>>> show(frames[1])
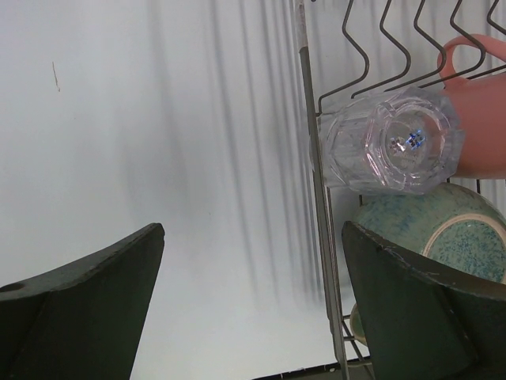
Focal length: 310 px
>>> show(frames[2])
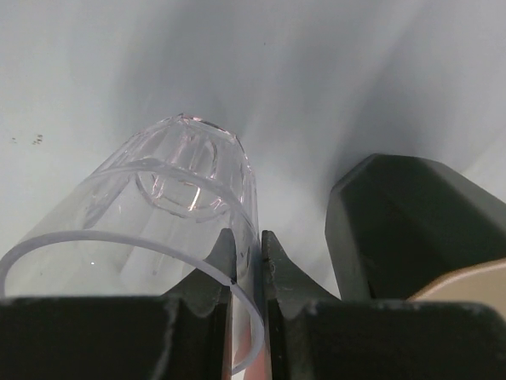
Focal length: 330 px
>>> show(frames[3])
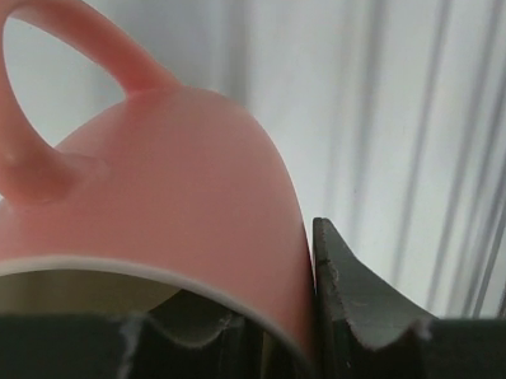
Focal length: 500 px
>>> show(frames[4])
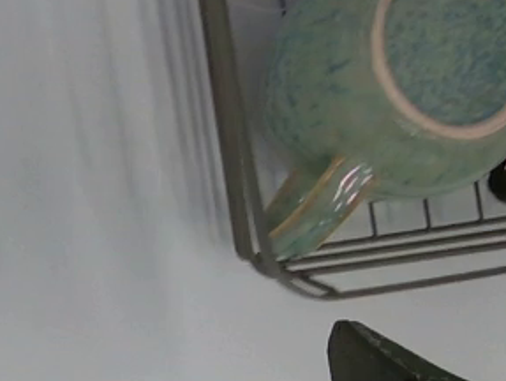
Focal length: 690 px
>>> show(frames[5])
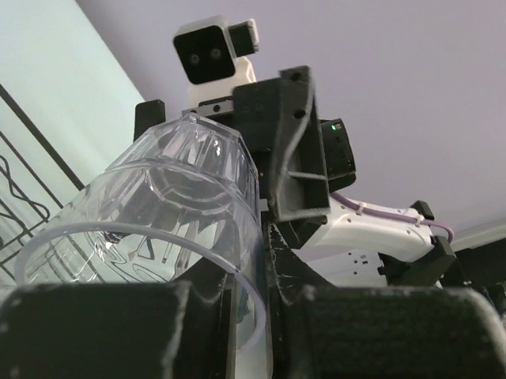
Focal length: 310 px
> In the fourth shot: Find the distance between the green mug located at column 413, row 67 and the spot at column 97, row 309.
17.6cm
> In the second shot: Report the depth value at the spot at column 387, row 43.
16.6cm
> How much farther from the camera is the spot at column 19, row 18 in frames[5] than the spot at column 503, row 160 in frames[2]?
31.4cm
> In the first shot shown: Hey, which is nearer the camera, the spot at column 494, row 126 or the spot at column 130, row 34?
the spot at column 494, row 126
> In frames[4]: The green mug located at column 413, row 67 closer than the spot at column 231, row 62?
yes
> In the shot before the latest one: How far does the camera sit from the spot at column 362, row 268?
37.3cm
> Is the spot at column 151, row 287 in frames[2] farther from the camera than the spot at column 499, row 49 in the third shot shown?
no
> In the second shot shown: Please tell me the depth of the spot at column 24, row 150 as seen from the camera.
19.2cm
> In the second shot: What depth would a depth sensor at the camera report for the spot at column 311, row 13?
16.0cm
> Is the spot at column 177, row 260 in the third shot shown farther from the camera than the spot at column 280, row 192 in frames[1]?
no
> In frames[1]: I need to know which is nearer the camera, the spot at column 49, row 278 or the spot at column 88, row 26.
the spot at column 49, row 278
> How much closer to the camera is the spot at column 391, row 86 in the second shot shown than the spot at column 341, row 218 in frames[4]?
10.1cm
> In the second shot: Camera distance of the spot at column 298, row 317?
4.0cm
